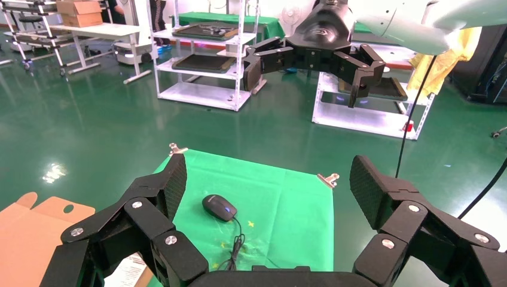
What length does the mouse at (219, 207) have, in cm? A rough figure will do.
10 cm
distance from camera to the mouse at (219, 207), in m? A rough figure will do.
0.73 m
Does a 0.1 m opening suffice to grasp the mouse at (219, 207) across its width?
yep
